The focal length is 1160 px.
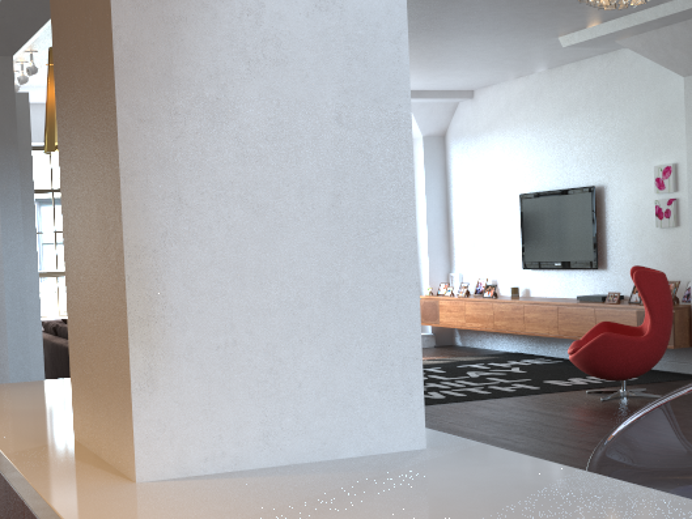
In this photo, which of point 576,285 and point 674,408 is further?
point 576,285

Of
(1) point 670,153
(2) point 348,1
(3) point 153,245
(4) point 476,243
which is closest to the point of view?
(3) point 153,245

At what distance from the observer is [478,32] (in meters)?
9.76

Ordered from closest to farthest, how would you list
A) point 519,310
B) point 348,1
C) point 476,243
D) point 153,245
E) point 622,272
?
point 153,245
point 348,1
point 622,272
point 519,310
point 476,243

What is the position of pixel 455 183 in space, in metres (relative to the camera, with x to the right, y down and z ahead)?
(1.31, -0.91, 14.04)

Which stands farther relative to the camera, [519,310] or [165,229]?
[519,310]

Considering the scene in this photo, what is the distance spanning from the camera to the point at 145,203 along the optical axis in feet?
6.94

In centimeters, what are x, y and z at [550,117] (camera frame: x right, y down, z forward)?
(210, -147, 1221)

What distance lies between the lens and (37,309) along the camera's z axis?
775 centimetres

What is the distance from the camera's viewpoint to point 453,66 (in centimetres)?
1157

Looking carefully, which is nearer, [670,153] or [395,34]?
[395,34]

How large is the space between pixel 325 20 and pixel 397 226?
1.40 feet

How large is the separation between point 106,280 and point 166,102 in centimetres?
37

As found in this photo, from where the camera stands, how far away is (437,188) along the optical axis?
14190mm

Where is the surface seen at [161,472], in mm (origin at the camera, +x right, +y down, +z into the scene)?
(-341, 395, 2121)

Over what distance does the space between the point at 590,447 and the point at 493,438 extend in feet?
2.23

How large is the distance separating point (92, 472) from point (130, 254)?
452 mm

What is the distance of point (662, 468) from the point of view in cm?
233

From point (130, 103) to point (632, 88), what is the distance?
31.1 feet

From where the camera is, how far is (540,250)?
12.3 metres

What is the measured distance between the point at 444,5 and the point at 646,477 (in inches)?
264

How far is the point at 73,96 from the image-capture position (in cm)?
244

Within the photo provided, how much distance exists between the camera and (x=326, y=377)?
226cm
